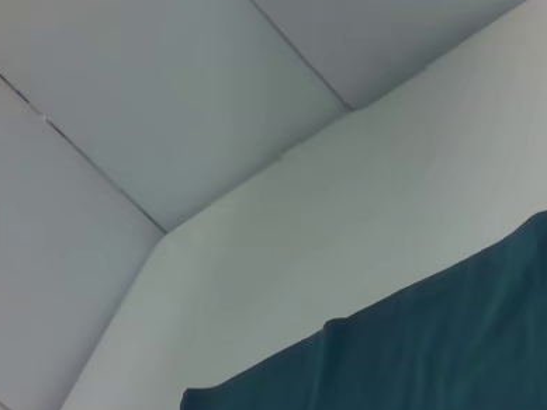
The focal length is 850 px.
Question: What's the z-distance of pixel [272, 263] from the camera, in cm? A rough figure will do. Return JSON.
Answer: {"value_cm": 92}

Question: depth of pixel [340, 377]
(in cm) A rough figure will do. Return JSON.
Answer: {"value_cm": 63}

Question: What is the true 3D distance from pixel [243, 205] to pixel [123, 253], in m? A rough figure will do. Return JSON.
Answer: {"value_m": 0.23}

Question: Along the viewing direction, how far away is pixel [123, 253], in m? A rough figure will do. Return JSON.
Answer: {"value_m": 1.27}

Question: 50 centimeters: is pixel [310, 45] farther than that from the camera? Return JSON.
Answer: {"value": true}

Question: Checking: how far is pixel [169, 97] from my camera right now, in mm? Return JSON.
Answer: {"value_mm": 1168}

